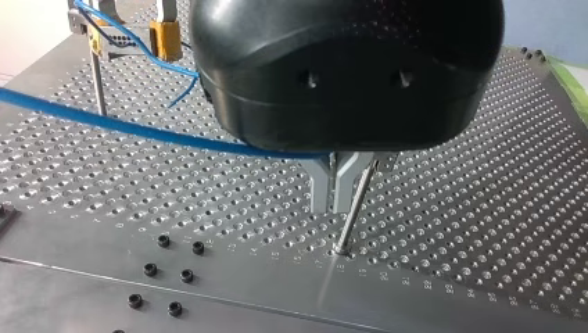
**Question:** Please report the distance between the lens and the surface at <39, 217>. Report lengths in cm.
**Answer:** The camera is 36.8 cm from the surface at <39, 217>.

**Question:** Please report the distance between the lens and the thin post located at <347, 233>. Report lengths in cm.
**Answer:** The camera is 38.6 cm from the thin post located at <347, 233>.

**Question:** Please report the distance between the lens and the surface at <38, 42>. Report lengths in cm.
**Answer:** The camera is 151.6 cm from the surface at <38, 42>.

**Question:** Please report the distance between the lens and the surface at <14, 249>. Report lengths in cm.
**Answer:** The camera is 34.0 cm from the surface at <14, 249>.

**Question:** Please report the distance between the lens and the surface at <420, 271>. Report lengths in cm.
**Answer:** The camera is 39.5 cm from the surface at <420, 271>.

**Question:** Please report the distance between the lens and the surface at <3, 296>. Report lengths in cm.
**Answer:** The camera is 30.9 cm from the surface at <3, 296>.

